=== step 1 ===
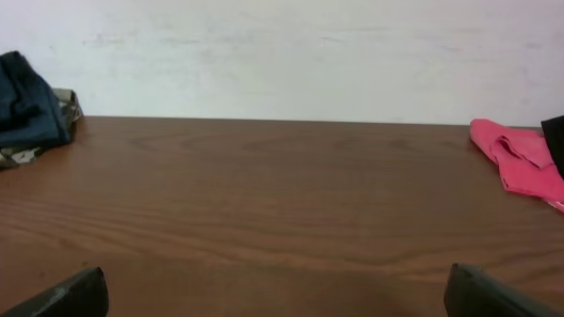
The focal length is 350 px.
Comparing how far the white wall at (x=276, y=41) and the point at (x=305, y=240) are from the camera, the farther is the white wall at (x=276, y=41).
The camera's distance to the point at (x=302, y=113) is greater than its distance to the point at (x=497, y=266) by 0.27 m.
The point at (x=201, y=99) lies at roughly 0.60 m from the camera.
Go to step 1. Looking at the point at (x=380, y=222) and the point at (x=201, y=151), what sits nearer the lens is the point at (x=380, y=222).
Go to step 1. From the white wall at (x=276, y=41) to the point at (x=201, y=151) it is 0.20 m.
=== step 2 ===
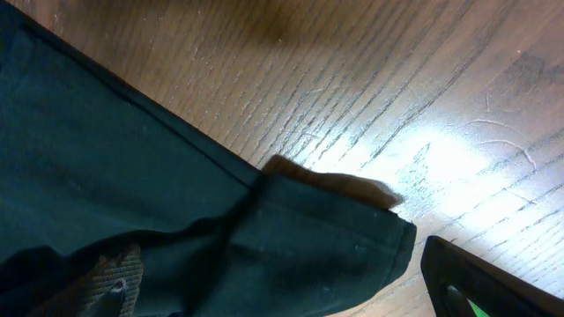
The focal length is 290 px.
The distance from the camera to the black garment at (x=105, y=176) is 0.17 m.
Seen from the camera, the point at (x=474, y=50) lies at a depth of 0.13 m.
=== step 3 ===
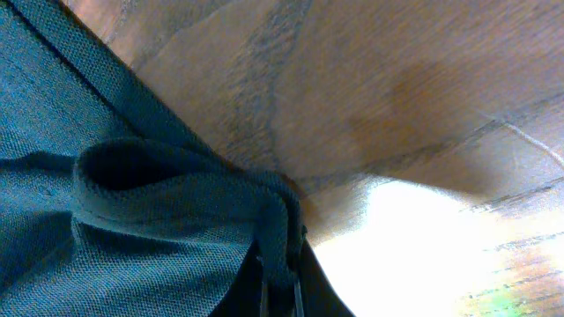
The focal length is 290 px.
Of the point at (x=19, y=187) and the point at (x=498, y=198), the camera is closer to the point at (x=498, y=198).
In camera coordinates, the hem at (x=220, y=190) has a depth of 0.08 m.
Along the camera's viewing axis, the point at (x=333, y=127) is 0.07 m out.
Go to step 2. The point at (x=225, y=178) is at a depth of 0.17 m.
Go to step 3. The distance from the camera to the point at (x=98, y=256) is 0.09 m.
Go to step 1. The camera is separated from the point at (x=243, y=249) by 0.34 m.
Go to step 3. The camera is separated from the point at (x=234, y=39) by 0.07 m.
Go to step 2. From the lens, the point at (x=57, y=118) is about 0.15 m away.
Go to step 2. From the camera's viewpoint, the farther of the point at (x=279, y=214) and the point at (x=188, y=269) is the point at (x=188, y=269).
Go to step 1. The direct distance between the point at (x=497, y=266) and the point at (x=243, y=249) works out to 0.24 m.
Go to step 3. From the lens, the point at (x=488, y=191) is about 0.07 m away.
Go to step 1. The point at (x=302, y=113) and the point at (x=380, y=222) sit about 0.27 m from each other.
